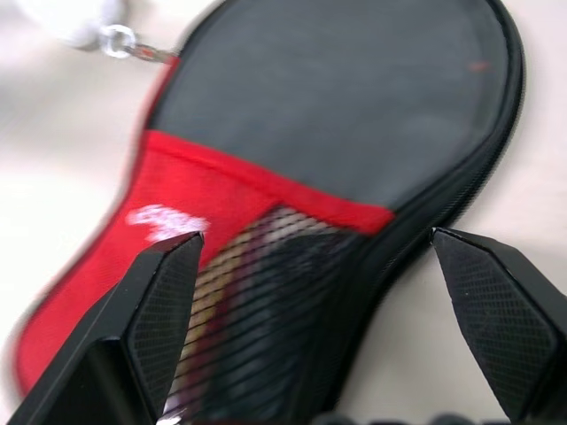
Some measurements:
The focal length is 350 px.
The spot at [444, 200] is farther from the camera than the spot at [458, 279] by two inches.
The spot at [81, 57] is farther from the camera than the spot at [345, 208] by four inches.
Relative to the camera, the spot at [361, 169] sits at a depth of six inches.
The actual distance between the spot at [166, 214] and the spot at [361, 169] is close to three inches.
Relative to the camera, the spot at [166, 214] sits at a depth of six inches.
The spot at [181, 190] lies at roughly six inches from the camera.
